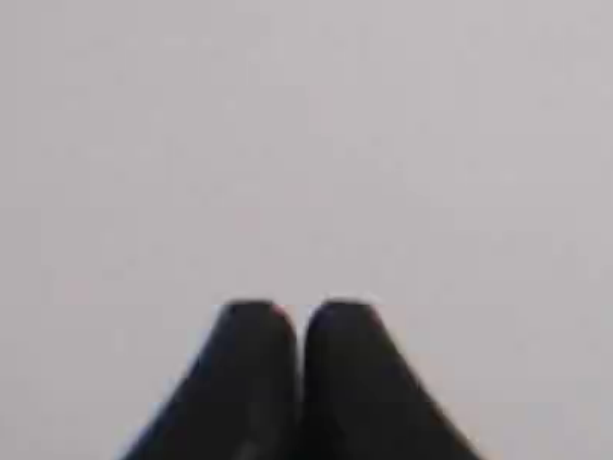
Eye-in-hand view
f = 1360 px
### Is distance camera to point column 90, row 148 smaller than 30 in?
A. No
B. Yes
B. Yes

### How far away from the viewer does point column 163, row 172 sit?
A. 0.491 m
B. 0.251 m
A. 0.491 m

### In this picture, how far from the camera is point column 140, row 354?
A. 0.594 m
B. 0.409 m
B. 0.409 m

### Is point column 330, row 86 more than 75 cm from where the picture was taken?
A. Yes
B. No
B. No

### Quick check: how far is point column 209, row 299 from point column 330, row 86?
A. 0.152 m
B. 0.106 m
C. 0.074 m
A. 0.152 m

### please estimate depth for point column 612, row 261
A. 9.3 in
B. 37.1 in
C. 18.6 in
C. 18.6 in

